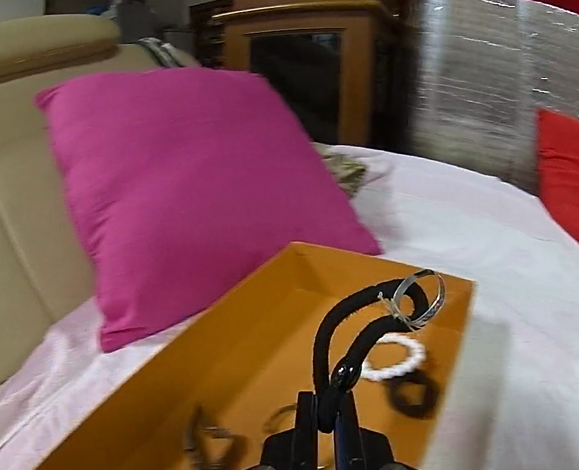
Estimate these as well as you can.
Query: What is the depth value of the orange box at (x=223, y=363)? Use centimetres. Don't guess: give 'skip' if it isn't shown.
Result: 31.7 cm
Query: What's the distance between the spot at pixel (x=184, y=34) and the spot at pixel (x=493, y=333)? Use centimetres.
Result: 514.1 cm
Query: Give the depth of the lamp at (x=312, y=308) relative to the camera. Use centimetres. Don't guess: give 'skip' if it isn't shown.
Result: skip
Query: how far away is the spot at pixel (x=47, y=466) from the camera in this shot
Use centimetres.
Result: 16.5 cm
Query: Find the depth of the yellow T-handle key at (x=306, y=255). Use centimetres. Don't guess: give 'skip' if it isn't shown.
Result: skip
